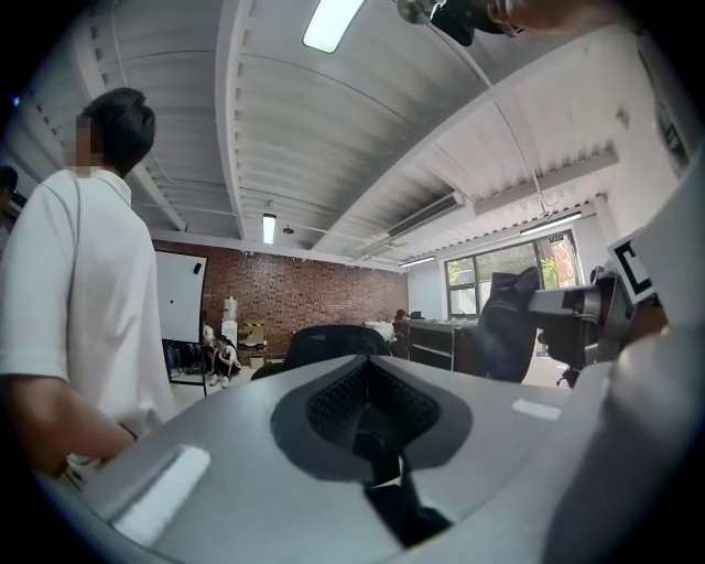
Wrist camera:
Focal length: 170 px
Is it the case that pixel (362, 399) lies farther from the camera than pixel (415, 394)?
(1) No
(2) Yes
(2)
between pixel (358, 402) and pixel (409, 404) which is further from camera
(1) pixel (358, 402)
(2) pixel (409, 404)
(1)
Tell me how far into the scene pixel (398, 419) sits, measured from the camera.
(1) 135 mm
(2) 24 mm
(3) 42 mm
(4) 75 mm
(4)
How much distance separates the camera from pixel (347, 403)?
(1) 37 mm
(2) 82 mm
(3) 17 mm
(2)
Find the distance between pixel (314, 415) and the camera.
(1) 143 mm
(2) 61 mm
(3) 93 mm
(2)
